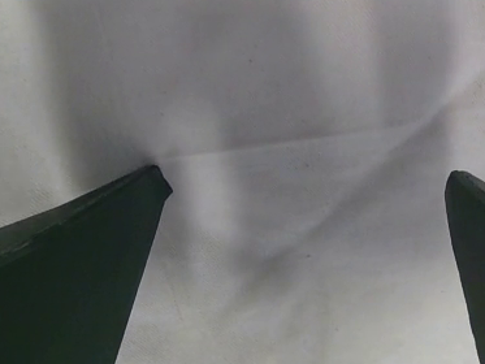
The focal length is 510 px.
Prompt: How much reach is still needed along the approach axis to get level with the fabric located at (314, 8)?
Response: 2.9 cm

